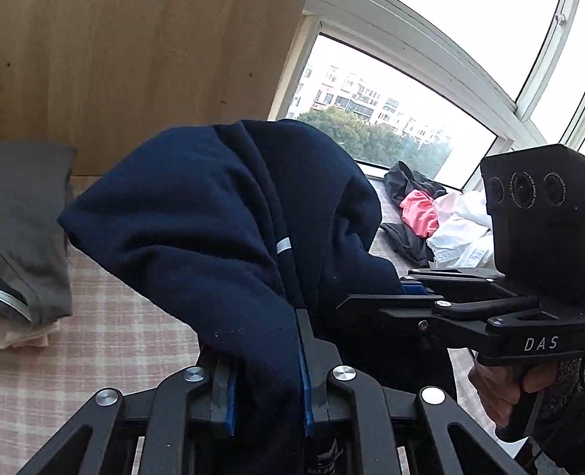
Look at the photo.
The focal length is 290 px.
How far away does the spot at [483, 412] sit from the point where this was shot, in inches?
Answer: 13.2
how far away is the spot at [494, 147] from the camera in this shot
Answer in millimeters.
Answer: 884
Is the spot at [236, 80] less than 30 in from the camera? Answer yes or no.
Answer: yes
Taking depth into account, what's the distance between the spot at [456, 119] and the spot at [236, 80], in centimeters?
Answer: 70.9
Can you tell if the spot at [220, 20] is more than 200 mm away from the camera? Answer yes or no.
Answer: yes
